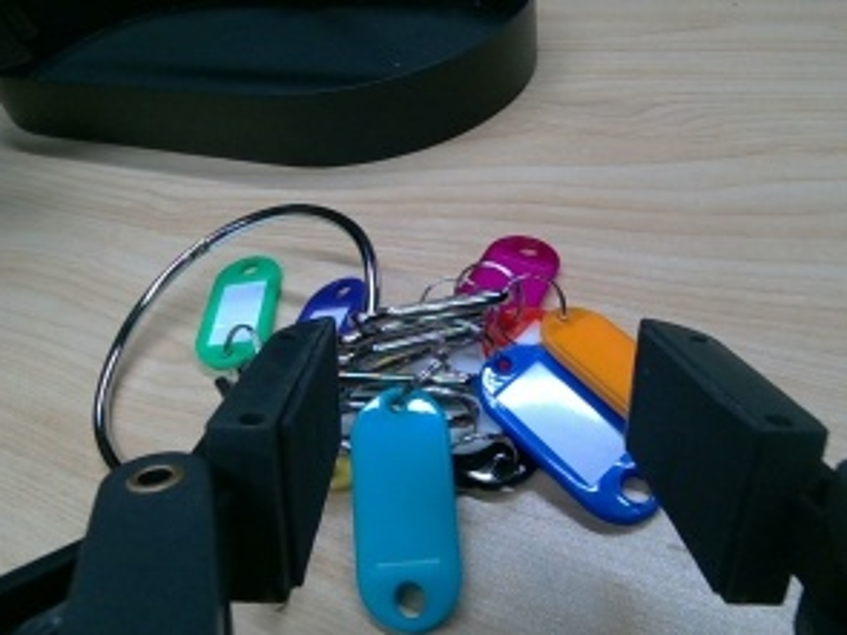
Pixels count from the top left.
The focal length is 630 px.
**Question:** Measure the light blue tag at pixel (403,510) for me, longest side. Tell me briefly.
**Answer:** Around 48 millimeters, longest side.

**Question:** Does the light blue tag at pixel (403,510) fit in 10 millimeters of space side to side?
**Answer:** nope

